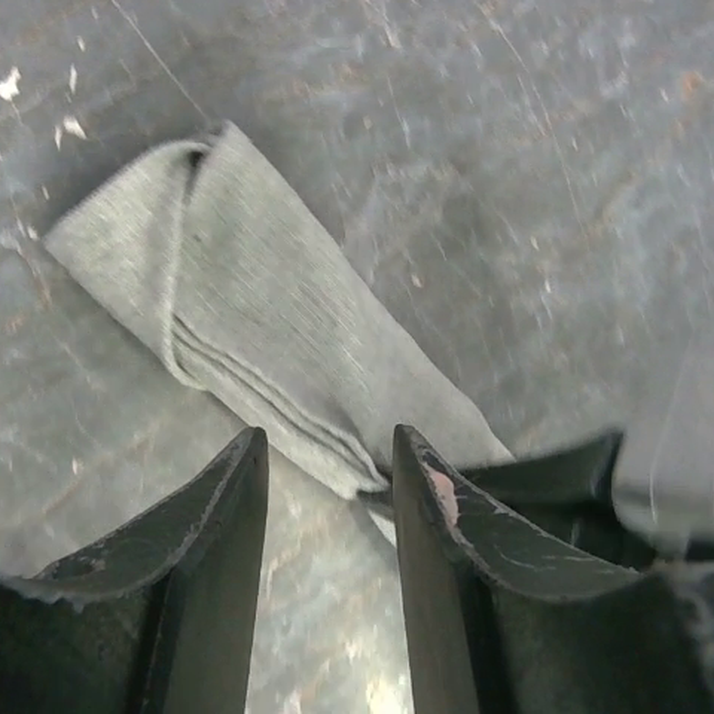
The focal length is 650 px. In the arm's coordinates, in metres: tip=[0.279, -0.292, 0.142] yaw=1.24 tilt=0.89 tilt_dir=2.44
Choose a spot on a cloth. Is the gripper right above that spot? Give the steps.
Cloth: pixel (197, 249)
Going straight down, the gripper lands at: (218, 390)
Gap right in the image ~ -0.008 m
Gap up in the image ~ 0.053 m
Image right, in the arm's axes = (cos(yaw), sin(yaw)) = (cos(1.24), sin(1.24)) = (0.325, 0.946)
Image up, in the arm's axes = (-sin(yaw), cos(yaw)) = (-0.946, 0.325)
Move = gap right * image right + gap up * image up = -0.008 * (0.325, 0.946) + 0.053 * (-0.946, 0.325) = (-0.053, 0.010) m
Target = tip + move = (0.279, -0.292) + (-0.053, 0.010) = (0.226, -0.282) m
Length of the move = sqrt((-0.053)**2 + 0.010**2) = 0.054 m
Lined up (within 0.02 m)? 0.054 >= 0.02, so no
